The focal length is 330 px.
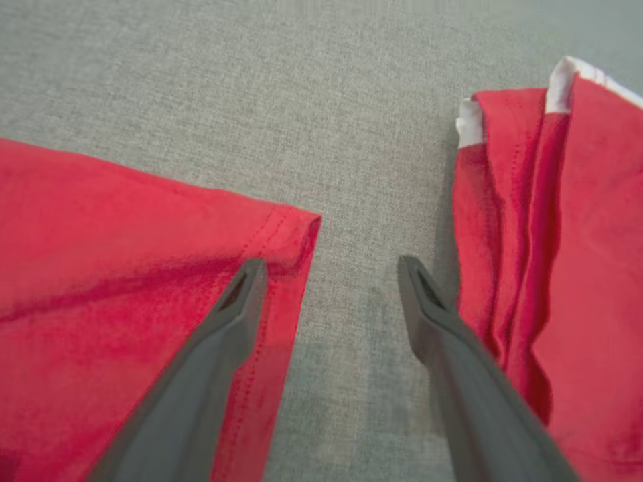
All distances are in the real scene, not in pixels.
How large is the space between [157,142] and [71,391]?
0.096 metres

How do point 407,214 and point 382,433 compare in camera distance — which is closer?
point 382,433

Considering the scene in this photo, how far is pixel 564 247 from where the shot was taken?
0.113m

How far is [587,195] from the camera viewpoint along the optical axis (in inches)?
4.93

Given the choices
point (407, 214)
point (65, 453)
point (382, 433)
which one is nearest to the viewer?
point (65, 453)

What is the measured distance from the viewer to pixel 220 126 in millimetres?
143

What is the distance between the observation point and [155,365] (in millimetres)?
110

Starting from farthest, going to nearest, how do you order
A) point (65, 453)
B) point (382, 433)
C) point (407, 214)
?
point (407, 214) > point (382, 433) > point (65, 453)

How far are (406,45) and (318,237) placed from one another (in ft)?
0.422

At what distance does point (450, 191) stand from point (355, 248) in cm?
5.8

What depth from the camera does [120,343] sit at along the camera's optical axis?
0.110 metres

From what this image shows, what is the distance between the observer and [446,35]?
197 millimetres

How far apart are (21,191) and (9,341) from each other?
0.172ft

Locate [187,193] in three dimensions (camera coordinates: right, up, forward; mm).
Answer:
(-52, 19, 129)

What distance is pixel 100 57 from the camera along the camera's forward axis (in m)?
0.141

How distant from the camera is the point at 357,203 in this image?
14.7cm

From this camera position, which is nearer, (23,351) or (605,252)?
(23,351)

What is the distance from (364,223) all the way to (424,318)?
6.9 cm

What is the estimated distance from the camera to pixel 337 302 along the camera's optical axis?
13.4 cm

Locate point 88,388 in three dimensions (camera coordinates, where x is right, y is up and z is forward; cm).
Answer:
(-7.6, -4.8, 10.5)

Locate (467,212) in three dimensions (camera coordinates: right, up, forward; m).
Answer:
(0.058, 0.011, 0.132)

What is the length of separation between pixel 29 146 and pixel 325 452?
159 mm
